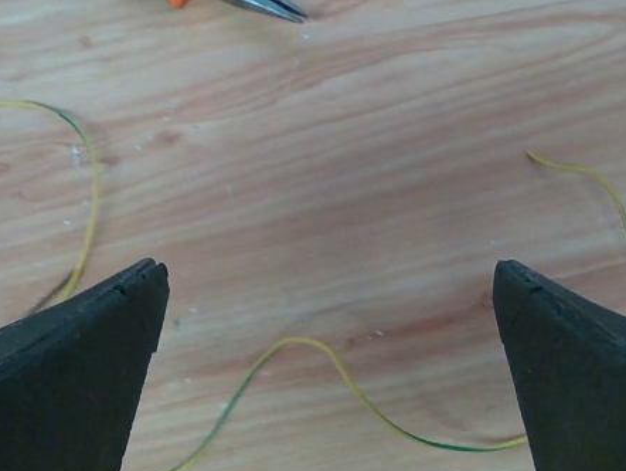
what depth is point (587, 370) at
roughly 9.6 centimeters

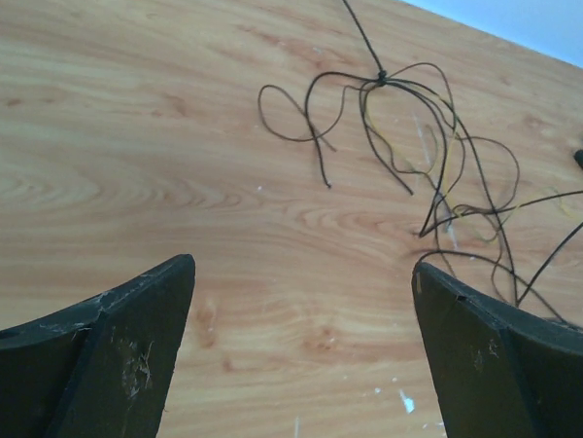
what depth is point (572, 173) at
roughly 48.4 centimeters

